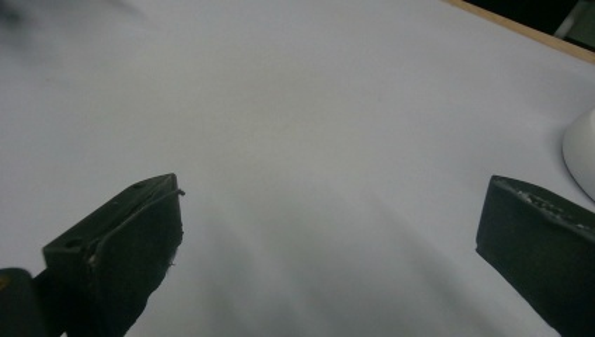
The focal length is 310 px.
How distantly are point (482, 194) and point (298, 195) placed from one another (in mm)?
117

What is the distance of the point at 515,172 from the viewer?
207mm

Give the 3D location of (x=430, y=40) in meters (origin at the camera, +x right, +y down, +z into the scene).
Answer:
(0.142, -0.137, 0.324)

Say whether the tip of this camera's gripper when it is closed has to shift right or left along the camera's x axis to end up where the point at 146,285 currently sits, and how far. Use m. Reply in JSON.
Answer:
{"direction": "left", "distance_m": 0.043}

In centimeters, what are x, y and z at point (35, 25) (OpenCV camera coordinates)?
(-23.2, -12.6, 26.9)

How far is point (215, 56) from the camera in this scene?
0.869 ft

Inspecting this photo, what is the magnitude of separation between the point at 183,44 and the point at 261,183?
17.2 centimetres

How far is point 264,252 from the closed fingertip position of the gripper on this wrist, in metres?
0.06

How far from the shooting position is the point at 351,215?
172 millimetres

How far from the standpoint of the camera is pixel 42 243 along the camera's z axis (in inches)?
5.74

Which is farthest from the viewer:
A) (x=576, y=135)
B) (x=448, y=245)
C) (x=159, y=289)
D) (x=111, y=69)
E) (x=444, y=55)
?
(x=444, y=55)

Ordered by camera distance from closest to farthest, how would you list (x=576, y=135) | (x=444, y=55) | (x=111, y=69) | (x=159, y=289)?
1. (x=159, y=289)
2. (x=576, y=135)
3. (x=111, y=69)
4. (x=444, y=55)

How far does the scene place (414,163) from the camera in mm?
203

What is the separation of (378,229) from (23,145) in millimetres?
216

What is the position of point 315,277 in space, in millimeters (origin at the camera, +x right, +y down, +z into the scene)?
(9, 53, 147)

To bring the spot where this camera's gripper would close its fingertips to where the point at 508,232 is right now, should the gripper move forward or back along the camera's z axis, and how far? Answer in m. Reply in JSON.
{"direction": "back", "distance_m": 0.034}

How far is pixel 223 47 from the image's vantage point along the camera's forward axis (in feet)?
0.91

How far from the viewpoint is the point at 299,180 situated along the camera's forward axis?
0.18m

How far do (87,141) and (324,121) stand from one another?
156 millimetres

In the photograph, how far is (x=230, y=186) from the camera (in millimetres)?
178

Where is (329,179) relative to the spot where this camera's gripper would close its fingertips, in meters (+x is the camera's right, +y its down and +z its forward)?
(0.011, 0.000, 0.075)

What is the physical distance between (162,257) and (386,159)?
0.528 ft

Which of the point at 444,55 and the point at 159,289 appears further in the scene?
the point at 444,55

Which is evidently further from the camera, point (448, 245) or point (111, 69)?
point (111, 69)

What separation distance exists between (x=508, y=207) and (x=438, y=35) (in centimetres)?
31.5

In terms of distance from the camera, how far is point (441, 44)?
0.32 metres

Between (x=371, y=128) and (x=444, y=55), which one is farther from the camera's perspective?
(x=444, y=55)
